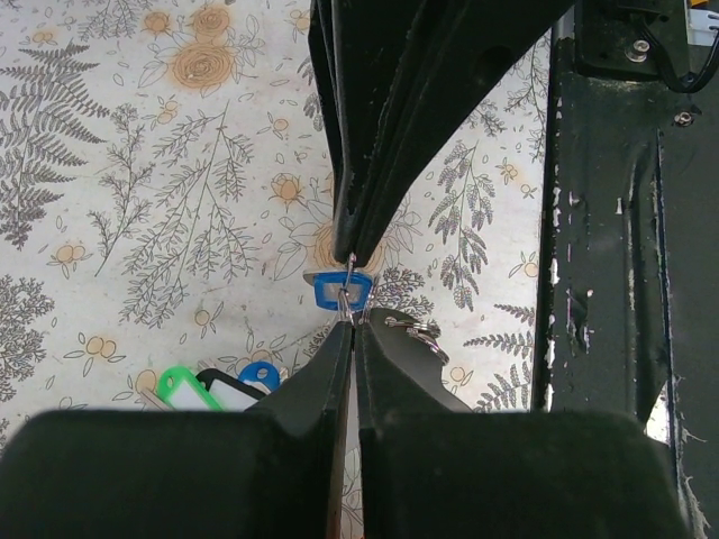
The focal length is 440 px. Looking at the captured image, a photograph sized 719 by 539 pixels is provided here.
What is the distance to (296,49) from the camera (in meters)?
0.301

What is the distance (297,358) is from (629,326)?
17.7cm

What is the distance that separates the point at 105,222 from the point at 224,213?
0.071m

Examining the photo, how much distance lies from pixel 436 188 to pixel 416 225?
1.10 inches

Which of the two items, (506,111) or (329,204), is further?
(506,111)

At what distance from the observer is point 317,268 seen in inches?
9.64

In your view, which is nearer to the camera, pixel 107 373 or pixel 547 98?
pixel 107 373

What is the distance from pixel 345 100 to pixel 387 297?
148 millimetres

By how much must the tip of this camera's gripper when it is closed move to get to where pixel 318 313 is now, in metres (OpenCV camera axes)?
(-0.020, 0.002, 0.087)

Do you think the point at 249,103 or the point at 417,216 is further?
the point at 249,103

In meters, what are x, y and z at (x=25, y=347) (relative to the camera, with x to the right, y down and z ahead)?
(-0.181, 0.039, 0.231)

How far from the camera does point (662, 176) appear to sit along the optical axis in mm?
258

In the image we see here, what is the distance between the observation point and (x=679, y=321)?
22.8cm

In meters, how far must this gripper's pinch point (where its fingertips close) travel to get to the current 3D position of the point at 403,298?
0.093

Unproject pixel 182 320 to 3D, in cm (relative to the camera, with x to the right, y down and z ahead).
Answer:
(-9.7, 2.5, 23.5)

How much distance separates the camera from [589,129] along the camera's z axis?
10.73 inches

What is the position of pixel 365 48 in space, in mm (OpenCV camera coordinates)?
(1, -47, 91)

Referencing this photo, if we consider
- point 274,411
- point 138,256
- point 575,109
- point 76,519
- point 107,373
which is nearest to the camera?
point 76,519

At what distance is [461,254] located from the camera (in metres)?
0.247

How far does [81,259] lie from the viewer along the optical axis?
0.814 feet

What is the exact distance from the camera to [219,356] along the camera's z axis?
0.751 feet

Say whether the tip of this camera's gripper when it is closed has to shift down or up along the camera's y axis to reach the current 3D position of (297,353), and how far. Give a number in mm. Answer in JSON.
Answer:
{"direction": "down", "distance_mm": 22}

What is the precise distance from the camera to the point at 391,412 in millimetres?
76

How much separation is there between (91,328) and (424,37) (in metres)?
0.229

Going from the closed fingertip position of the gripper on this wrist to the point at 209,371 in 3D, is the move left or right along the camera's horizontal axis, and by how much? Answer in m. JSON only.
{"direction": "left", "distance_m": 0.074}

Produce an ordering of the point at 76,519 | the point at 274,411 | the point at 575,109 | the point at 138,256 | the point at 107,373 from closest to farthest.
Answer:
the point at 76,519, the point at 274,411, the point at 107,373, the point at 138,256, the point at 575,109

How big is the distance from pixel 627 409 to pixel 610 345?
0.106 feet
